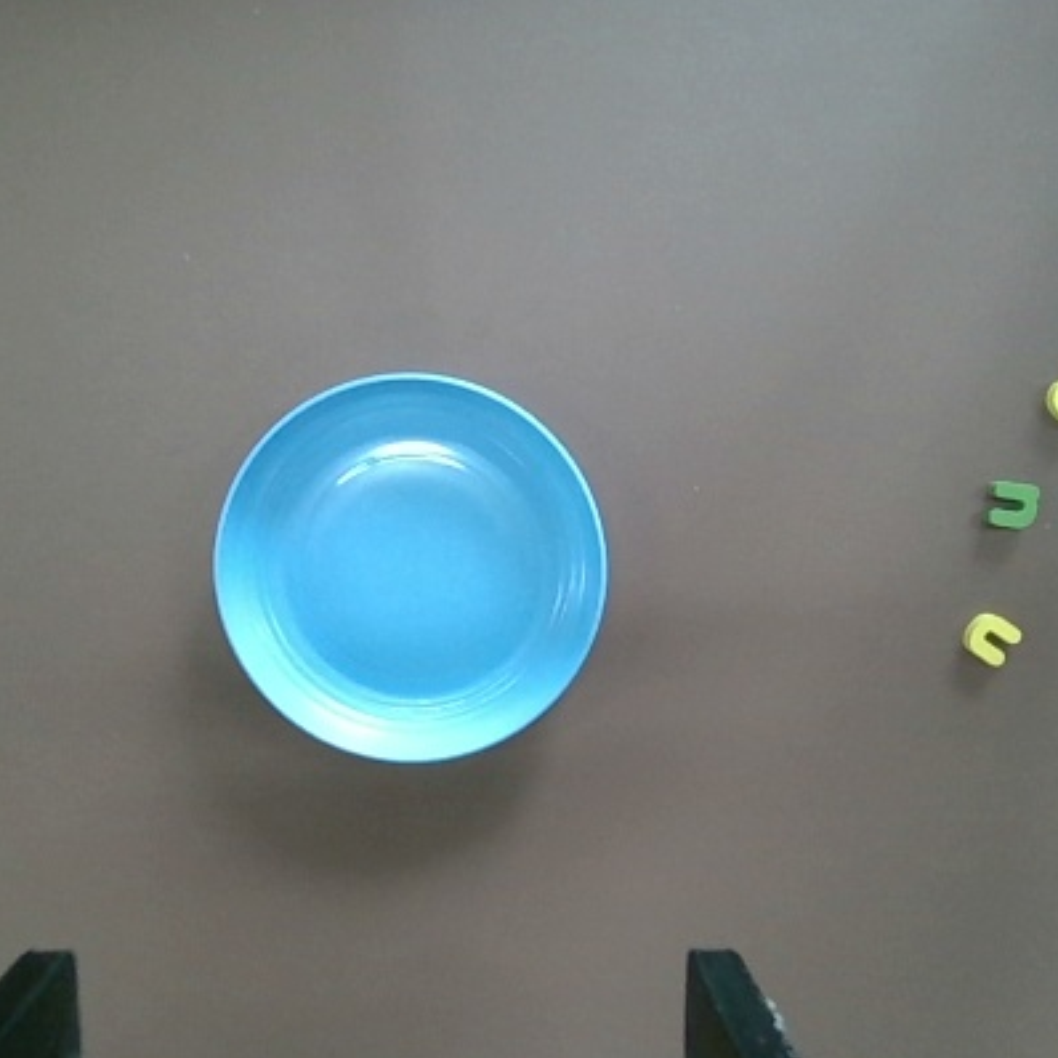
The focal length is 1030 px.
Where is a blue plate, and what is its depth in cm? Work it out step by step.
Position in the image: (410, 570)
Opposite edges: (213, 567), (607, 567)
Apparent size = 607 − 213 = 394 px
Actual size ≈ 19.8 cm
Distance from the camera = focal length × actual size ÷ apparent size = 1030 × 19.8 ÷ 394 = 51.8 cm
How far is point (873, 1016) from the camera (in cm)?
58.0
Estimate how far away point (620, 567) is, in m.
0.54
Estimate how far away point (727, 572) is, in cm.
54.4
